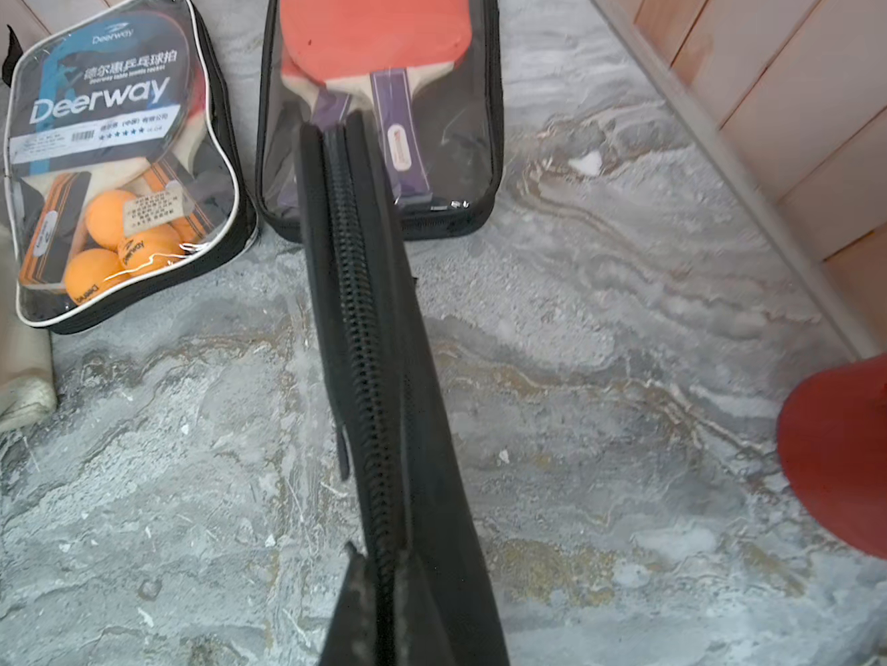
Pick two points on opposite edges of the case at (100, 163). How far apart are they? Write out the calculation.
Actual size ≈ 17.7 cm
Endpoints: (7, 186), (233, 131)
Size in pixels = √((233 - 7)² + (186 - 131)²) = 233 px
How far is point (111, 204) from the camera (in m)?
0.31
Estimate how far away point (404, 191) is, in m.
0.29
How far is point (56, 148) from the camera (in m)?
0.35
